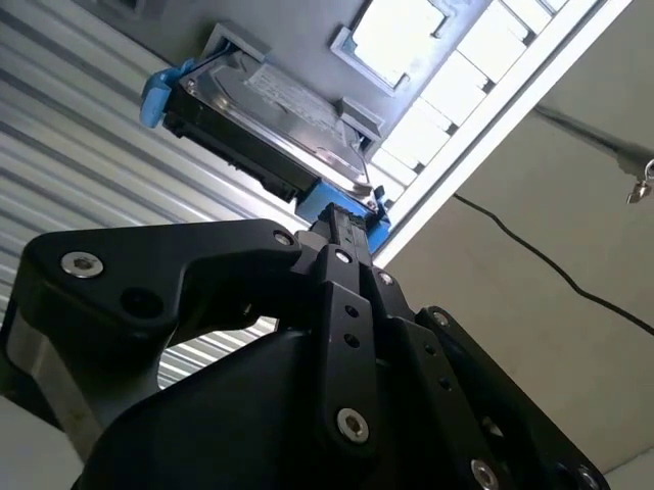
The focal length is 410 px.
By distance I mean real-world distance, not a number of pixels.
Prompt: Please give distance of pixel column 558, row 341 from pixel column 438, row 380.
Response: 70.6 in

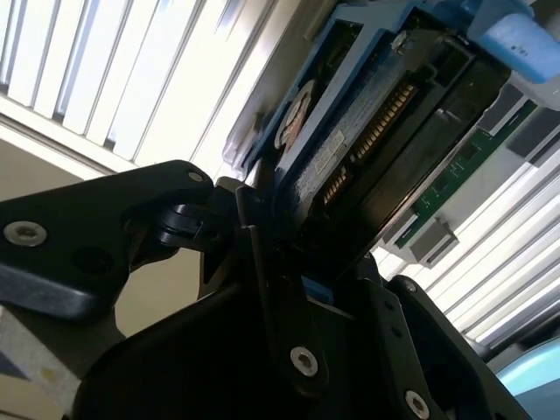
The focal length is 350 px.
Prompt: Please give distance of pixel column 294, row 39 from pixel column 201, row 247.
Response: 6.9 in

